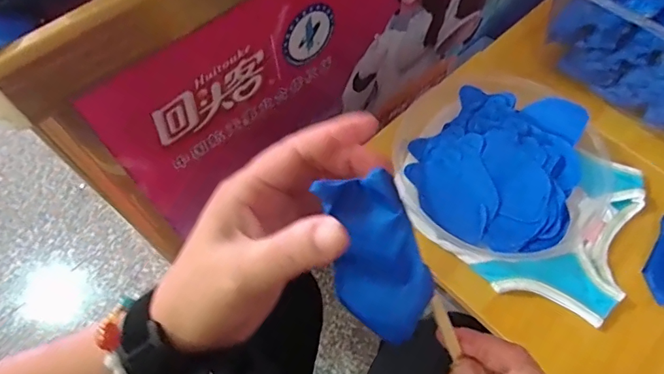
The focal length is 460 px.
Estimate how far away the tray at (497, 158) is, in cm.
54.5
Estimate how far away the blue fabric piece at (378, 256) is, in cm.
24.1
